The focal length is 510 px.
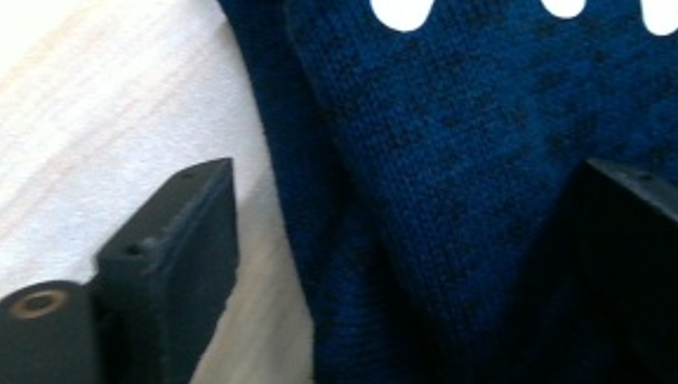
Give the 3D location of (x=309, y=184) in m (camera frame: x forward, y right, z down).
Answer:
(0.089, -0.005, -0.001)

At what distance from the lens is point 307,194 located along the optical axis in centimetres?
9.0

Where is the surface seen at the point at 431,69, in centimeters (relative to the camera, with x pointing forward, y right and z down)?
(8.6, 1.6, -2.1)

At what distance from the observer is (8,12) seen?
0.387ft

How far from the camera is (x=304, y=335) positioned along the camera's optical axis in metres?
0.111

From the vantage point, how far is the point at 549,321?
0.084 metres

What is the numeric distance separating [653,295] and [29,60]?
0.432 ft

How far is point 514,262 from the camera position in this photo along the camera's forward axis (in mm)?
80

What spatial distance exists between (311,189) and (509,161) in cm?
3.3

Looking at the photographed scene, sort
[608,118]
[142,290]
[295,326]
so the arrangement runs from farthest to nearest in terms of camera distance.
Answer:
[295,326]
[608,118]
[142,290]

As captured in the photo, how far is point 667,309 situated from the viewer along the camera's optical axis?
0.072 metres

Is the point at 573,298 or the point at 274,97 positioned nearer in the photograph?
the point at 573,298

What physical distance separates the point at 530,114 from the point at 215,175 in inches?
2.06

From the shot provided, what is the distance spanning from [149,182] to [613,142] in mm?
94

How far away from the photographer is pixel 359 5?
0.087m

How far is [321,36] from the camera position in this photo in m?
0.087

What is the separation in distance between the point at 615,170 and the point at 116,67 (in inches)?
4.19

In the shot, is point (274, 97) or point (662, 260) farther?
point (274, 97)

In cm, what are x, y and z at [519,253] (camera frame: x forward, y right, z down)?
(8.0, 2.8, 1.0)

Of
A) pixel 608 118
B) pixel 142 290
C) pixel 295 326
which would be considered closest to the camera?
pixel 142 290

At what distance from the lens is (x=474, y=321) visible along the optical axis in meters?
0.078
